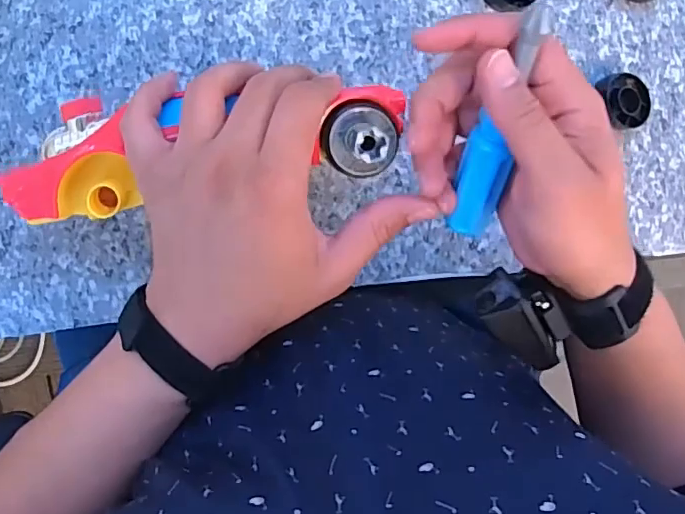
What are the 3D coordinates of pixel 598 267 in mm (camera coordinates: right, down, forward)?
(123, 3, 278)

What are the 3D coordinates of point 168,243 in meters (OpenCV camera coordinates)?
(-0.087, -0.008, 0.299)

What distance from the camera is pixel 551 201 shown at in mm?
260

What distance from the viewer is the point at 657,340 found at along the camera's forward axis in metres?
0.32

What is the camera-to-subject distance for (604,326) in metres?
0.30

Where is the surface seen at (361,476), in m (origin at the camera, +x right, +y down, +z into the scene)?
(0.008, 0.095, 0.253)

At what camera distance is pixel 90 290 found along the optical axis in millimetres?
419

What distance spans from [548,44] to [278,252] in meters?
0.16

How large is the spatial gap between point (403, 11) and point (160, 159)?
0.24m

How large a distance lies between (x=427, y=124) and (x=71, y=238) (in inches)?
10.66

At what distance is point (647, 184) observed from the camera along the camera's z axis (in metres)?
0.49

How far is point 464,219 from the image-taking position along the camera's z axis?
32.4cm

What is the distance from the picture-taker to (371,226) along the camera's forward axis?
1.034 ft

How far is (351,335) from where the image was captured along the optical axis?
14.48 inches

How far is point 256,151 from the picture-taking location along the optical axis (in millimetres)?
287
